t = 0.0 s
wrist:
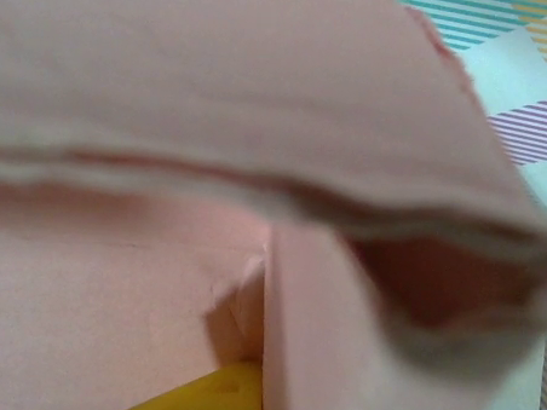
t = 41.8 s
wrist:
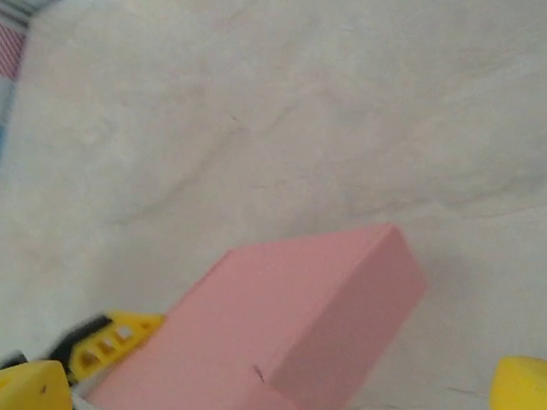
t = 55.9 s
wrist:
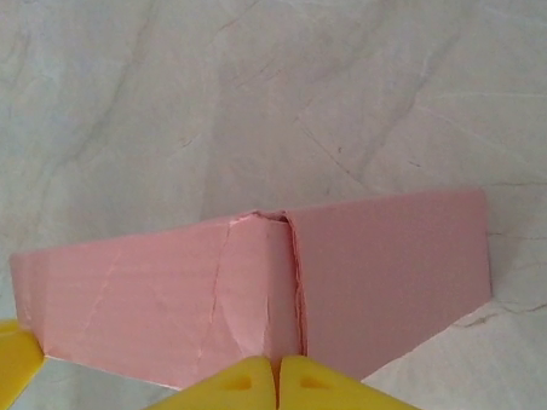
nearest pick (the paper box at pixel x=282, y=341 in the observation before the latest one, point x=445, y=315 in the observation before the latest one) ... paper box at pixel x=282, y=341 in the observation before the latest one
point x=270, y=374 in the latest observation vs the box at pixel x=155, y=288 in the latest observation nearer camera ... point x=270, y=374 in the latest observation
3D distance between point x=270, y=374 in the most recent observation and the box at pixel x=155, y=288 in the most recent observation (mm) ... 54
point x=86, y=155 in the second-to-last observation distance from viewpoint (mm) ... 576
